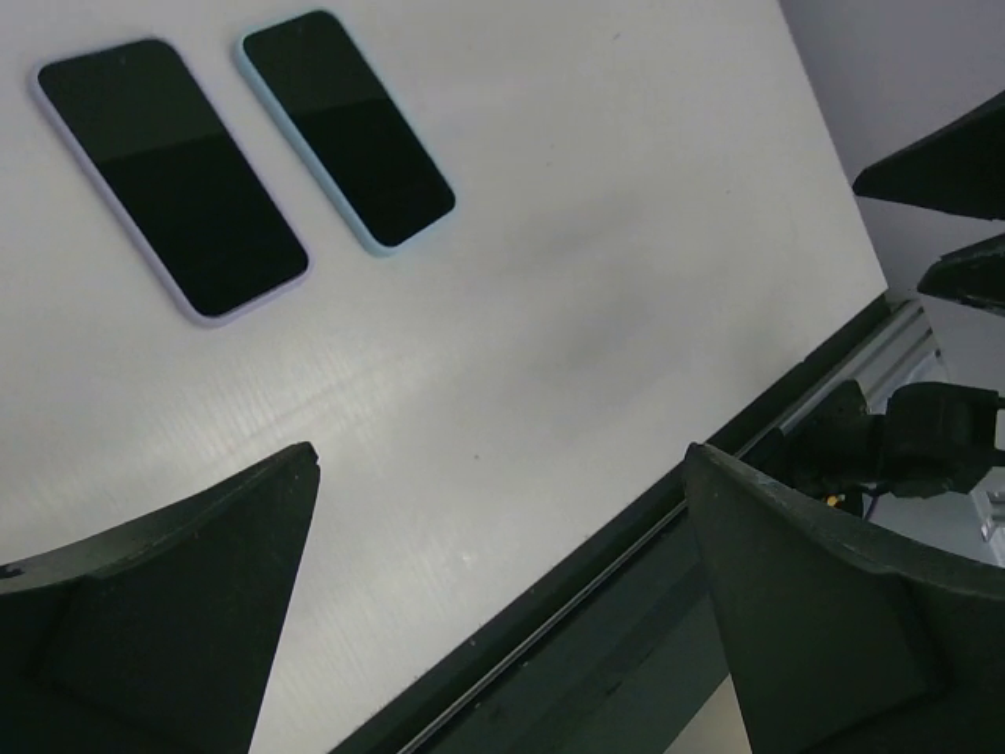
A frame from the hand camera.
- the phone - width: 6.7 cm
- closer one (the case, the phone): The phone
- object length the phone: 14.4 cm
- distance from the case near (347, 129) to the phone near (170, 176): 11.0 cm
